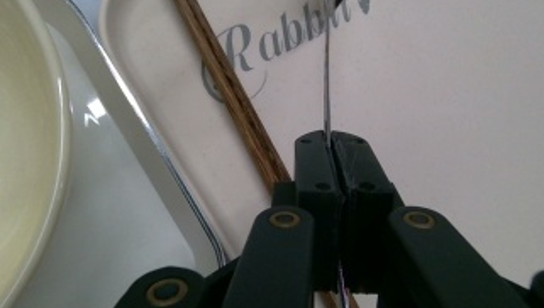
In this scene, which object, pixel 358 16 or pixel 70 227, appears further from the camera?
pixel 358 16

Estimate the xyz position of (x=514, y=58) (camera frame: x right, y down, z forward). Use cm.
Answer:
(14.9, -5.9, 21.7)

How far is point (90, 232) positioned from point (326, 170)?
3.89 inches

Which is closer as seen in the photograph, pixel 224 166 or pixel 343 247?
pixel 343 247

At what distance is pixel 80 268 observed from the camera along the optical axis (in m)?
0.139

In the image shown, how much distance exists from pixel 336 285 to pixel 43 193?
0.324 feet

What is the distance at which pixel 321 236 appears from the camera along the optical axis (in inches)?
3.22

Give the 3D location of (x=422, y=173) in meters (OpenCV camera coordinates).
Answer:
(0.079, 0.010, 0.188)

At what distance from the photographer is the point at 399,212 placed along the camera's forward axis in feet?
0.248

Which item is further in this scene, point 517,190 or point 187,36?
point 517,190

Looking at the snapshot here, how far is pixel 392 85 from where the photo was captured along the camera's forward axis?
18.7 cm

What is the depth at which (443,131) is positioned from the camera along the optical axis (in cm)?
19.5

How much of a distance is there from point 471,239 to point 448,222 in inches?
5.77

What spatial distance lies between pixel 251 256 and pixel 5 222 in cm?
10.2

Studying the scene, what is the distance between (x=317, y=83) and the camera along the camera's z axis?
0.174 meters

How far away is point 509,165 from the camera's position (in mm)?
208

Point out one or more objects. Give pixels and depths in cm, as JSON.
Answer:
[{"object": "thin metal spoon", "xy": [326, 63], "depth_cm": 17.7}]

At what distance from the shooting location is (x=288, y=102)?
0.169 m
